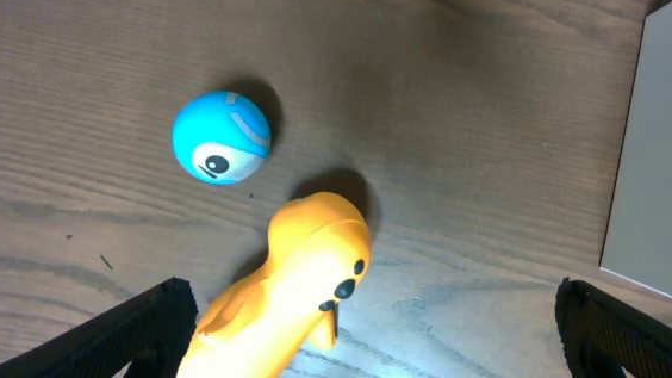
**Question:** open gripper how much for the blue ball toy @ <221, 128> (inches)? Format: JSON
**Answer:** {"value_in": 2.2}

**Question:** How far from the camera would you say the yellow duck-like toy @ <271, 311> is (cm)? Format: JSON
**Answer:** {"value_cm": 21.1}

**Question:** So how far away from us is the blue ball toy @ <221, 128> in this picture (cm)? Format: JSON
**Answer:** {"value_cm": 22.3}

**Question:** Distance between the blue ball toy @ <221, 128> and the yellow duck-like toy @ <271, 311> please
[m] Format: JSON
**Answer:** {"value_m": 0.107}

